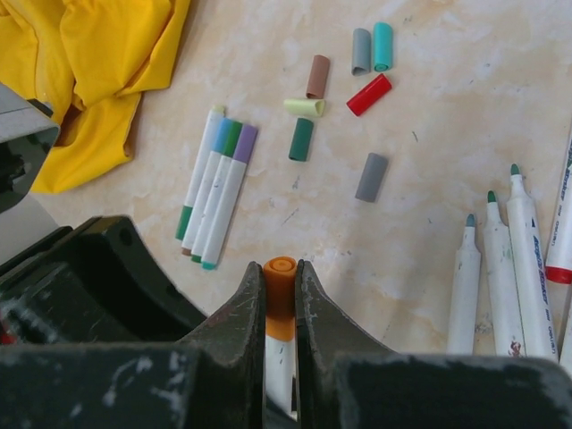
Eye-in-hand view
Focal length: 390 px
camera to the surface at (437, 349) distance pls
In centimeters, please. -> Roughly 21.3cm
What is the depth value of the surface at (435, 148) in centimeters? -> Roughly 23.1cm
How far from the camera would you say the surface at (563, 80) is in centimeters? -> Roughly 19.8cm
Could you tell me how far apart the surface at (563, 80) and the surface at (437, 349) really are in centimeters? -> Roughly 15.9cm
Which sits closer to the camera, the surface at (393, 195) or the surface at (128, 142), in this frame? -> The surface at (393, 195)
What's the camera's distance to the surface at (11, 65) in centimeters? -> Roughly 42.3cm
Along the viewing direction, how far away is the surface at (369, 73) in centimeters? -> Roughly 26.6cm
